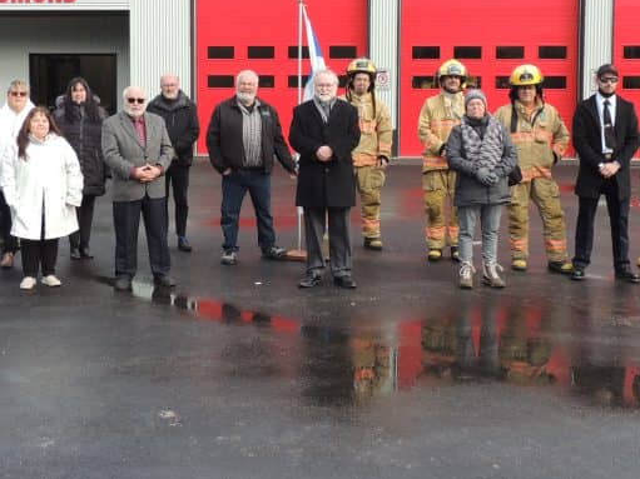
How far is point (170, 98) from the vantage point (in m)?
9.47

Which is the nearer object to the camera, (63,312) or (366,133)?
(63,312)

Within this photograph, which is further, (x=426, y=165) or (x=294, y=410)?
(x=426, y=165)

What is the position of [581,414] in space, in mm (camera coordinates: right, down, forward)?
(1422, 945, 5109)

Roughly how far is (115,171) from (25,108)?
1.48 m

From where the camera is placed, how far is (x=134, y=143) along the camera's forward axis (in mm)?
7976

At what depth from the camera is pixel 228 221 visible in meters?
9.26

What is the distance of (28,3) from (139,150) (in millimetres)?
12925

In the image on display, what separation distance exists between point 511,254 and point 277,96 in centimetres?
1049

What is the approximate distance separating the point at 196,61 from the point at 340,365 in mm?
13972

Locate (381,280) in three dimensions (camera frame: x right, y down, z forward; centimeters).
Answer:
(56, 37, 838)

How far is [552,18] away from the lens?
60.5 ft

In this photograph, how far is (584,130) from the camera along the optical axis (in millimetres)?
8526

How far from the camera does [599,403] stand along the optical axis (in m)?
5.29

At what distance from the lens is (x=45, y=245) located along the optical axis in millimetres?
8146

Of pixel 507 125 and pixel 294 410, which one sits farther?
pixel 507 125

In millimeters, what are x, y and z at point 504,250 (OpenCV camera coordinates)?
(1982, 113, 9921)

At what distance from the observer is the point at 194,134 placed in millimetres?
9651

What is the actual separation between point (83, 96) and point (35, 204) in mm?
1709

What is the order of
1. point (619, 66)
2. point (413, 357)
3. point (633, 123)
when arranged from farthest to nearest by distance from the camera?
point (619, 66)
point (633, 123)
point (413, 357)

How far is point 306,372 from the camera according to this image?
579 cm

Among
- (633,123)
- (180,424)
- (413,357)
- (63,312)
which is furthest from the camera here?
(633,123)

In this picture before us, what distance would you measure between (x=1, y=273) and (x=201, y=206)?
15.1 ft
